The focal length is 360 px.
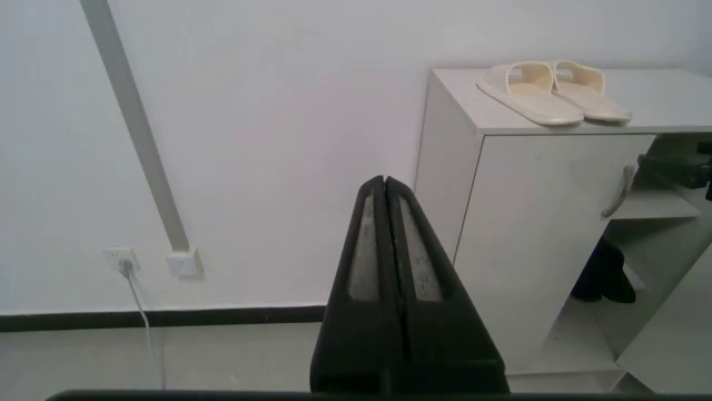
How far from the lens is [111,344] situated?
1099 millimetres

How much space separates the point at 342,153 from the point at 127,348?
896 mm

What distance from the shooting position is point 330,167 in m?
0.88

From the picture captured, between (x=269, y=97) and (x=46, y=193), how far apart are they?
595 mm

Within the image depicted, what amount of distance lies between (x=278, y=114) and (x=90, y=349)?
94.1 cm

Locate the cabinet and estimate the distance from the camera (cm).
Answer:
(534, 223), 63.2 cm

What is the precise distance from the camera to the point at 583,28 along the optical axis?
0.76 m

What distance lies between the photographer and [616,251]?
0.90 m

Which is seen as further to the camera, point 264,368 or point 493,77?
point 264,368

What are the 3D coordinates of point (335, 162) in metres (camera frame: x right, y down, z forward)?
(-0.043, -0.106, 0.873)

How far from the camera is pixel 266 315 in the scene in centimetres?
115.1

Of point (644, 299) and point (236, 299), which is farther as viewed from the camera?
point (236, 299)

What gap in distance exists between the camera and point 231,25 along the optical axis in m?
0.69

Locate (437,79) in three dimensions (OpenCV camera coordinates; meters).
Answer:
(0.168, -0.250, 0.713)

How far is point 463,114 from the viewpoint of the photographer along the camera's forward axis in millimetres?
576

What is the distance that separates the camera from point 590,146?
547mm

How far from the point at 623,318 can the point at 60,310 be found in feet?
5.27

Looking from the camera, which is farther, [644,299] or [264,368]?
[264,368]
